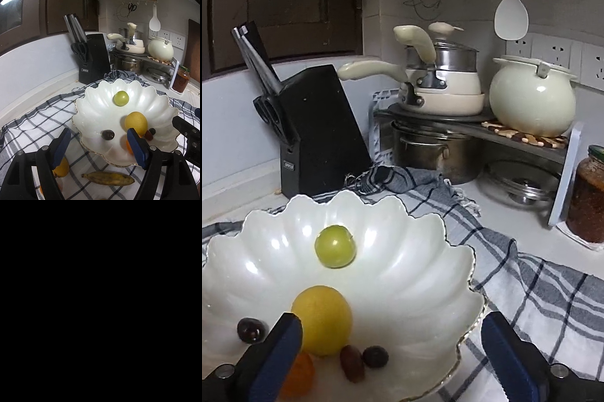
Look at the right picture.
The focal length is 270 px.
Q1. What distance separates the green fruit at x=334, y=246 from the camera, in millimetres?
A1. Looks like 293 mm.

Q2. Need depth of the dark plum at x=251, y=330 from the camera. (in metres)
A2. I'd say 0.218 m.

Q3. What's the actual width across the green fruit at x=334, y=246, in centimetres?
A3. I'd estimate 4.7 cm.

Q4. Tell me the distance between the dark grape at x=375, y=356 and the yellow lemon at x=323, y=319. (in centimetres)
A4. Best guess: 5.3 cm.

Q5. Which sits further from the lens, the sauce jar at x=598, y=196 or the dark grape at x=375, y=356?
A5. The farther one is the sauce jar.

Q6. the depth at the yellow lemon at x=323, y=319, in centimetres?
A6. Maybe 20.1 cm.

